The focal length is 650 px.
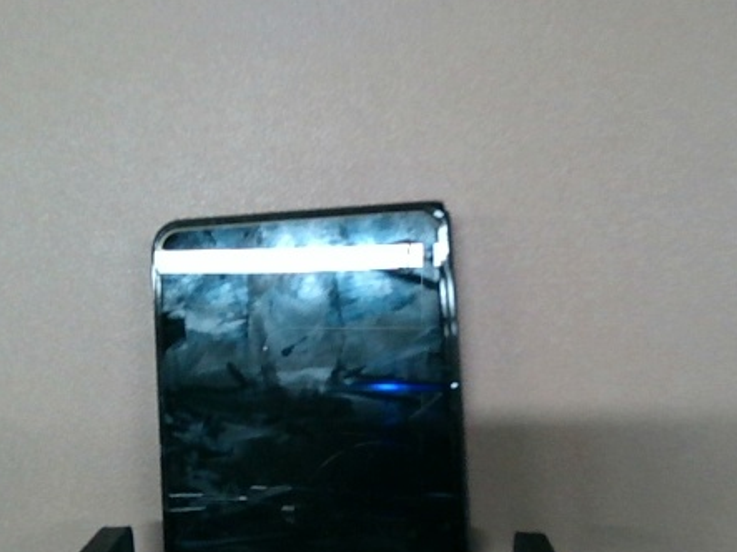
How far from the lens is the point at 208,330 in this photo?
153 millimetres

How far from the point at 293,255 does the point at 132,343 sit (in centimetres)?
4.9

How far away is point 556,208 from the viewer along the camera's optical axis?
161 millimetres

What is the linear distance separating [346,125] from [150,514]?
110 mm

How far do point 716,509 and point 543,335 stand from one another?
0.059m

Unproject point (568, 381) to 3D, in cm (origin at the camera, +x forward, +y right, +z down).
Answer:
(15.7, 4.9, 2.6)

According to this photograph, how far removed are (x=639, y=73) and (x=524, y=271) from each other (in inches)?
2.28

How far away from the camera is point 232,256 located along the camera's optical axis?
15.5 centimetres

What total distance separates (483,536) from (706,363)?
69 mm

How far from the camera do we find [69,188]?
0.552 ft

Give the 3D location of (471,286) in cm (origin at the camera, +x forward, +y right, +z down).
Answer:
(16.1, 2.6, 0.3)

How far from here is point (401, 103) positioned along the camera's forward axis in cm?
16.6

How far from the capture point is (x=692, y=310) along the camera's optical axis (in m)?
0.157

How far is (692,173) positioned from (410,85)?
74mm

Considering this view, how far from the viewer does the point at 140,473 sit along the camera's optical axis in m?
0.160

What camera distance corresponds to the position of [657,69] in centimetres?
16.4

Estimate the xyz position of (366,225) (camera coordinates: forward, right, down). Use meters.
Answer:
(0.154, 0.000, -0.012)

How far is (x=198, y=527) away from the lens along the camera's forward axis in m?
0.148
